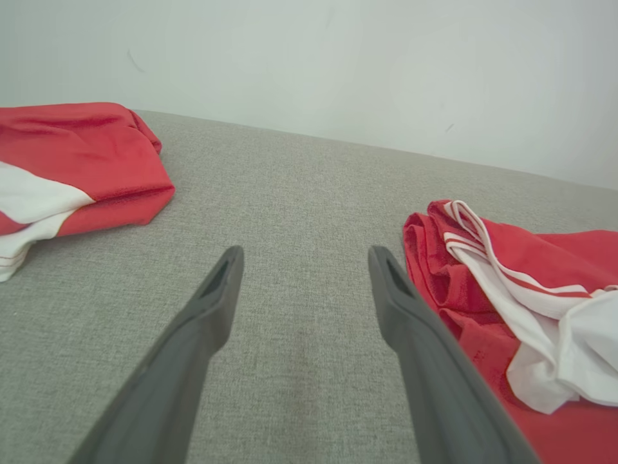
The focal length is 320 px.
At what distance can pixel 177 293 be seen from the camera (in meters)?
0.179

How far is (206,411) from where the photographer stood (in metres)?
0.142

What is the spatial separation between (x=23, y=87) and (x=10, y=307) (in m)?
0.573

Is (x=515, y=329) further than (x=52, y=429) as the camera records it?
Yes

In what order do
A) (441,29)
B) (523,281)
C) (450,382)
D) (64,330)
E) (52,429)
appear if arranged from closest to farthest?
(450,382) → (52,429) → (64,330) → (523,281) → (441,29)

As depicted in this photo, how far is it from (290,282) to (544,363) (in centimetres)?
14.0

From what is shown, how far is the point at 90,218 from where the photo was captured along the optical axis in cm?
18.9

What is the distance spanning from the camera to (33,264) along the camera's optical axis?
176mm

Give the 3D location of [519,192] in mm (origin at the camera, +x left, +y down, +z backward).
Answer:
(-249, -47, -374)

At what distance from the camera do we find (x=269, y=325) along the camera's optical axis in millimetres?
175

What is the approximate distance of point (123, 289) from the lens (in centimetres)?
17.5

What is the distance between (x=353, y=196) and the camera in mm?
284

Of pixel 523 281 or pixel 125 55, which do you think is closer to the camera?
pixel 523 281

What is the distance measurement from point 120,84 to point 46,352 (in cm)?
52.5

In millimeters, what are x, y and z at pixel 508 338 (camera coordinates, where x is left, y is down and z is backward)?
(-108, 58, -174)

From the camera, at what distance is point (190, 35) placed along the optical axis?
478mm

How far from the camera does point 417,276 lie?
0.215m

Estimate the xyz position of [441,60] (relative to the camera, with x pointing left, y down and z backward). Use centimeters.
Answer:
(-22.2, -28.8, -52.0)

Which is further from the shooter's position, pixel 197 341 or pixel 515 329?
pixel 515 329

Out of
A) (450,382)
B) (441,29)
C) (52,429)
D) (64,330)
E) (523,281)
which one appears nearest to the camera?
(450,382)

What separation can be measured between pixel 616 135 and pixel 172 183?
0.830 metres

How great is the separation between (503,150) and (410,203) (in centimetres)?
46.8

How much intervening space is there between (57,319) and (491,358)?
231 millimetres
